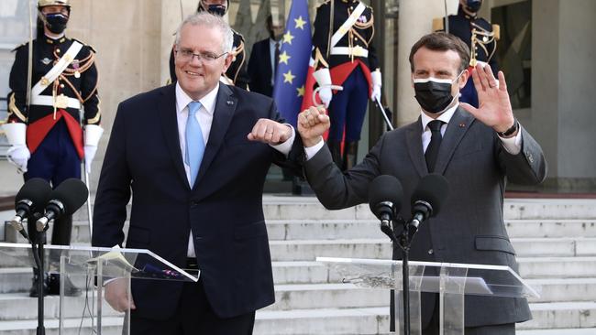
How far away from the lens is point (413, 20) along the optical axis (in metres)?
23.8

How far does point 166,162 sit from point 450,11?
51.7ft

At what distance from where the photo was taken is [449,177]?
787 cm

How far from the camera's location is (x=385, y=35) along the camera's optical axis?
1019 inches

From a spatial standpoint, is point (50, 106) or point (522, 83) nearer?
point (50, 106)

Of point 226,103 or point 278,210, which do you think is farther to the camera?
point 278,210

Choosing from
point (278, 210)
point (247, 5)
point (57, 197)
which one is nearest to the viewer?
point (57, 197)

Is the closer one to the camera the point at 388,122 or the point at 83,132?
the point at 83,132

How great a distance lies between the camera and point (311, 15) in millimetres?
25078

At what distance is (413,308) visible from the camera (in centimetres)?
706

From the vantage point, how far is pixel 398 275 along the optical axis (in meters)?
6.87

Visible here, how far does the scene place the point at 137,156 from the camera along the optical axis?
26.5ft

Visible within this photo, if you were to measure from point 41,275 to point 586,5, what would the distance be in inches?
990

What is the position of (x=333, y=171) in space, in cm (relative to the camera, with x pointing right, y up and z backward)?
(13, -2, -806)

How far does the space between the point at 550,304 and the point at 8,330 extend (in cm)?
527

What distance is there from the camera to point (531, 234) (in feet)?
65.2

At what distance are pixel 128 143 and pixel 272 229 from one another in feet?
32.0

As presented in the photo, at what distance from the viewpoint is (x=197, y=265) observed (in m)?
7.87

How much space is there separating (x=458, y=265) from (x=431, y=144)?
4.69ft

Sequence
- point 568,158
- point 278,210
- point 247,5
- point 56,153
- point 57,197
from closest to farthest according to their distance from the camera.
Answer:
point 57,197 < point 56,153 < point 278,210 < point 247,5 < point 568,158

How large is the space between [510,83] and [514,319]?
83.5 feet

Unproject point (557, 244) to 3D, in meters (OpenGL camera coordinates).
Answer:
(2.29, -0.68, -19.09)

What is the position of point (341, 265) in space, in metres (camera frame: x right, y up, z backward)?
(0.14, -0.31, -6.79)
